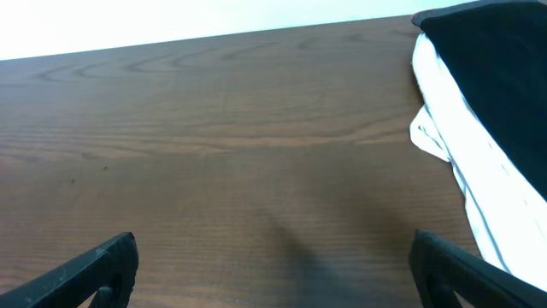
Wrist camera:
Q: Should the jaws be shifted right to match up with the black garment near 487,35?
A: yes
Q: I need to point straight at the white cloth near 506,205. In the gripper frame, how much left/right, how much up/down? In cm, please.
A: right by 19 centimeters; down by 6 centimeters
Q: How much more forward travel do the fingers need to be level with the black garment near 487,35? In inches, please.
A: 13 inches
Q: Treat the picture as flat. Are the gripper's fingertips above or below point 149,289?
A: above
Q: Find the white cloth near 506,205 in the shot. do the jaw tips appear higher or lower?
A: lower
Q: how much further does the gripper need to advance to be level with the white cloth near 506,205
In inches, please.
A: 4 inches
